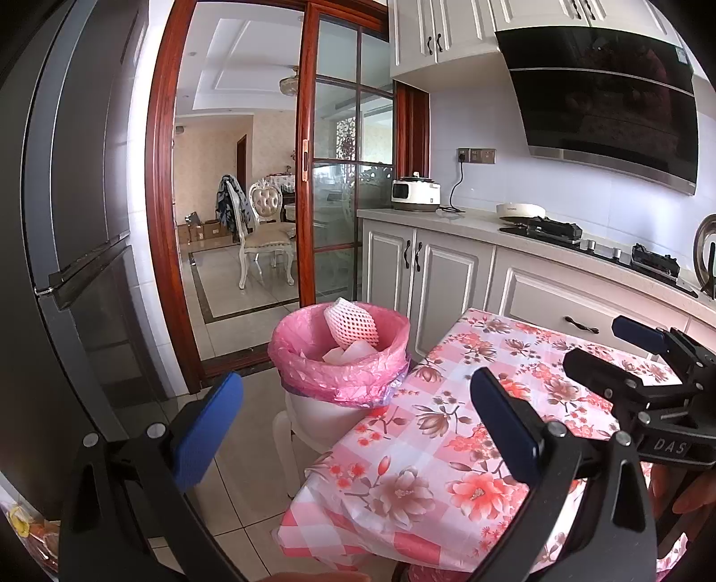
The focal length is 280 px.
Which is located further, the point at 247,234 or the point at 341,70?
the point at 247,234

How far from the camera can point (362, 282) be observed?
63.93 inches

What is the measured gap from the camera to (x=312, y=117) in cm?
117.0

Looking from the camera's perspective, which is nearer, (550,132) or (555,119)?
(555,119)

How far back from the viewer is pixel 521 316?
0.824 m

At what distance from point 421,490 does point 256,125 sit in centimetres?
531.7

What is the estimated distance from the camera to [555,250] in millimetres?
660

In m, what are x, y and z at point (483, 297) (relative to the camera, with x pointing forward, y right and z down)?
(0.941, 0.462, 0.013)

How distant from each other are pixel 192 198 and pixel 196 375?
185.13 inches

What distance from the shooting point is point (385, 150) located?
1.592m

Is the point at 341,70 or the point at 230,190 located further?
the point at 230,190

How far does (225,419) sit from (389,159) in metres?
1.814

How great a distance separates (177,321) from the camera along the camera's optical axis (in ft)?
3.517

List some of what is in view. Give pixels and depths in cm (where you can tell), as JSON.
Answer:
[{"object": "pink floral cloth", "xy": [448, 448], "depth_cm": 31.9}, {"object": "pink liner", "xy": [340, 371], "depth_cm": 37.4}, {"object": "pink foam fruit net", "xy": [351, 323]}, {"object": "chair", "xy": [264, 237], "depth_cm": 267.7}, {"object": "sliding glass door", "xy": [349, 179]}]

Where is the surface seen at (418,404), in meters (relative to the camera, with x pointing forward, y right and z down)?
(0.405, 0.095, 0.175)

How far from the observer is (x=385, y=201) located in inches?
67.77

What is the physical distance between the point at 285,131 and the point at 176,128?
2198 mm

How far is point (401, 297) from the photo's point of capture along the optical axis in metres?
1.313
